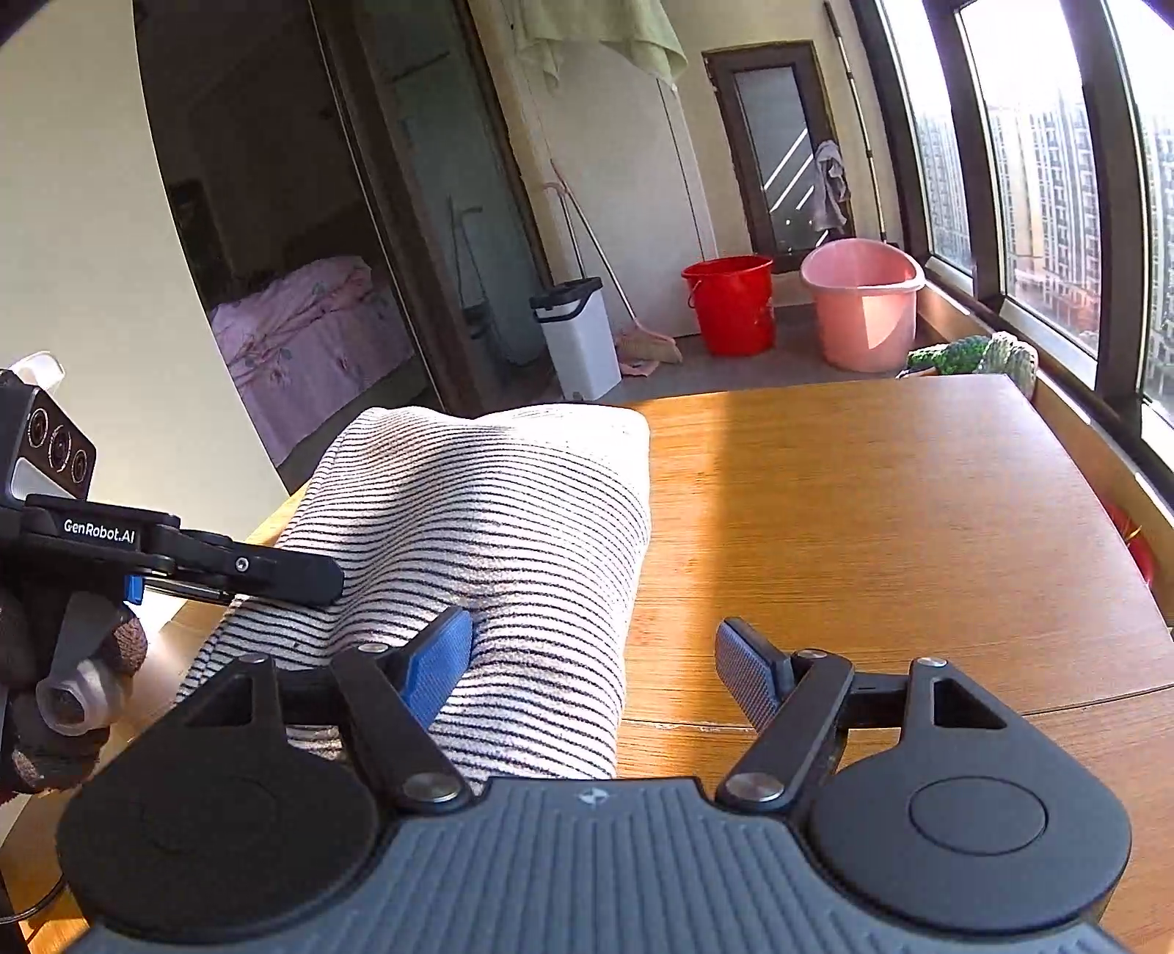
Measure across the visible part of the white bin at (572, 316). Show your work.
Physical span ≈ 23.0 cm
Edge pixels: (548, 348), (611, 334)
Span in pixels = √((611 - 548)² + (348 - 334)²) = 65 px
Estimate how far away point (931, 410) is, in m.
0.30
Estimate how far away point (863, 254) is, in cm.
165.8
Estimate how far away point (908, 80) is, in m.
1.31
